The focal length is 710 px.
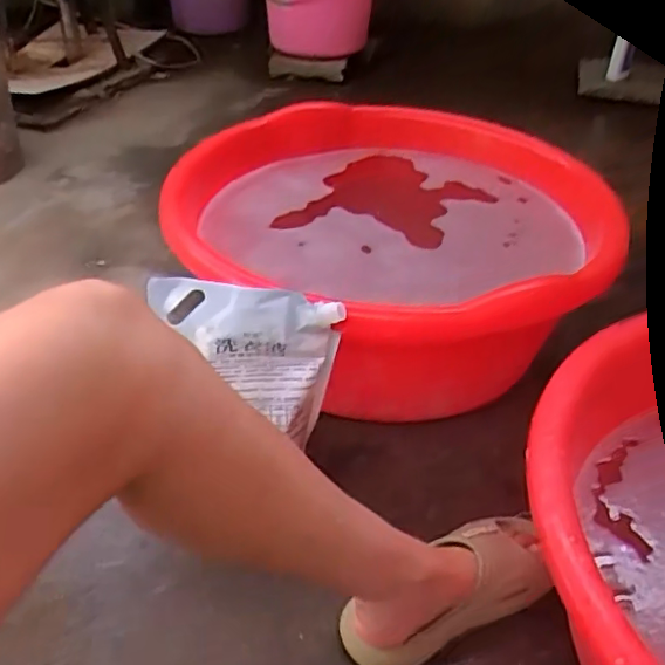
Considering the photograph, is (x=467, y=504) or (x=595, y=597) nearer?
(x=595, y=597)

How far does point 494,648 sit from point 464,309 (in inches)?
12.81

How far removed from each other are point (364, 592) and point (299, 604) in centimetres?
11.3

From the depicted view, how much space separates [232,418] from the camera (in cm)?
43.6

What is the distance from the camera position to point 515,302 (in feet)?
2.31

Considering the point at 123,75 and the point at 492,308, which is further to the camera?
the point at 123,75

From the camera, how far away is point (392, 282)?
2.930 feet

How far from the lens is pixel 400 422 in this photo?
87.9 cm

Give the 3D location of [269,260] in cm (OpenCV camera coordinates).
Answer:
(-7.8, -9.0, 88.4)

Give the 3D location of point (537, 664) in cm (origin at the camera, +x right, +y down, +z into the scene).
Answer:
(18.9, 30.6, 65.1)

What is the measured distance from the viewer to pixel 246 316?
26.40 inches

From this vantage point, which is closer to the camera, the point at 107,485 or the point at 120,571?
the point at 107,485

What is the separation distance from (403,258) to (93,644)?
564 mm

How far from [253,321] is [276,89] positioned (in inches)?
57.15

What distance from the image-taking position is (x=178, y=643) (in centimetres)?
64.5

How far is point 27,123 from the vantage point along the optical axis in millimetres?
1624

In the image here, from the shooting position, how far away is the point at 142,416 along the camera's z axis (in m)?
0.38

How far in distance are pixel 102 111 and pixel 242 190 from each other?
874 mm

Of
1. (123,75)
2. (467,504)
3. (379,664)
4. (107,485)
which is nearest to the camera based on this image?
(107,485)

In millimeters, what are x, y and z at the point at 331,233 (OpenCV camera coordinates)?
(-1, -132, 943)

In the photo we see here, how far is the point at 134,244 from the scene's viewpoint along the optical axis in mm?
1215

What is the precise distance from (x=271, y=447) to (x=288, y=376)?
0.849 feet

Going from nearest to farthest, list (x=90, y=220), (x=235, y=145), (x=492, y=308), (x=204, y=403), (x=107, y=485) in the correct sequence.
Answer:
(x=107, y=485), (x=204, y=403), (x=492, y=308), (x=235, y=145), (x=90, y=220)
